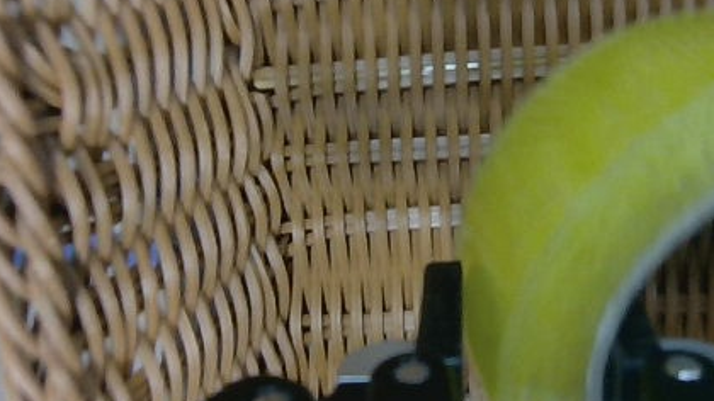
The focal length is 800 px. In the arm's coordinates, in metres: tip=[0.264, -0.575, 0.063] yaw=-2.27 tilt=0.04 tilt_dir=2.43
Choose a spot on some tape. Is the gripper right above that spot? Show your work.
Tape: pixel (594, 158)
Going straight down, the gripper lands at: (527, 314)
Offset right in the image ~ 0.011 m
Offset up in the image ~ 0.034 m
Image right, in the arm's axes = (cos(yaw), sin(yaw)) = (cos(-2.27), sin(-2.27)) = (-0.644, -0.765)
Image up, in the arm's axes = (-sin(yaw), cos(yaw)) = (0.765, -0.644)
Move = offset right * image right + offset up * image up = 0.011 * (-0.644, -0.765) + 0.034 * (0.765, -0.644) = (0.019, -0.030) m
Target = tip + move = (0.264, -0.575) + (0.019, -0.030) = (0.283, -0.605) m
Length of the move = sqrt(0.019**2 + (-0.030)**2) = 0.036 m
Lined up (within 0.02 m)? 0.036 >= 0.02, so no
